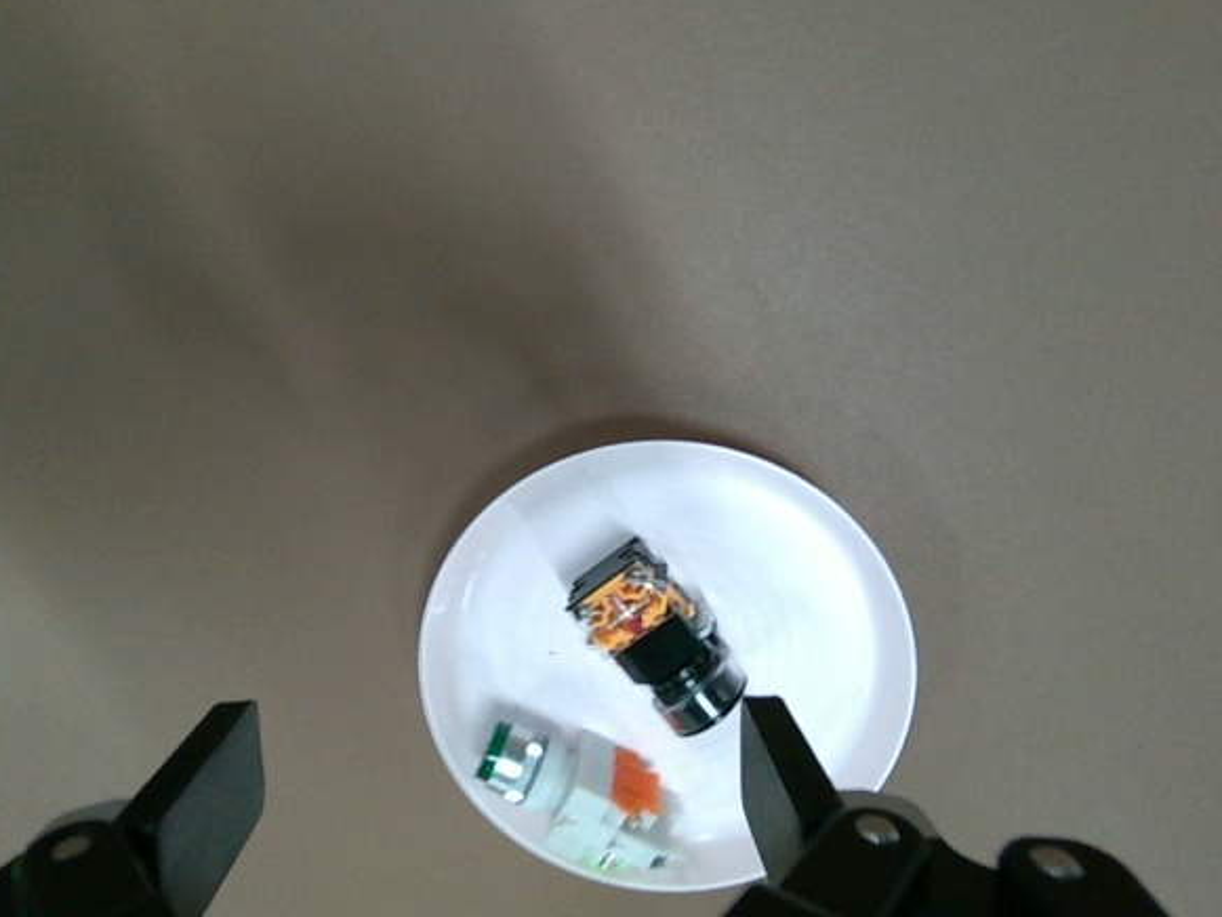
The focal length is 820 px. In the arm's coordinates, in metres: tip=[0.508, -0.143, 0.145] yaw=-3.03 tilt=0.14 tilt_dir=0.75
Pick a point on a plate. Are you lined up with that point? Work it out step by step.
Plate: pixel (804, 596)
Where the gripper would land: (563, 500)
Error right in the picture ≈ 0.091 m
Error up in the picture ≈ -0.035 m
Picture right, in the arm's axes = (cos(yaw), sin(yaw)) = (cos(-3.03), sin(-3.03)) = (-0.994, -0.111)
Picture up, in the arm's axes = (-sin(yaw), cos(yaw)) = (0.111, -0.994)
Move = error right × picture right + error up × picture up = 0.091 × (-0.994, -0.111) + (-0.035) × (0.111, -0.994) = (-0.094, 0.025) m
New position = tip + move = (0.508, -0.143) + (-0.094, 0.025) = (0.414, -0.118) m
Length of the move = √((-0.094)² + 0.025²) = 0.097 m
Lined up (within 0.02 m)? 0.097 ≥ 0.02, so no
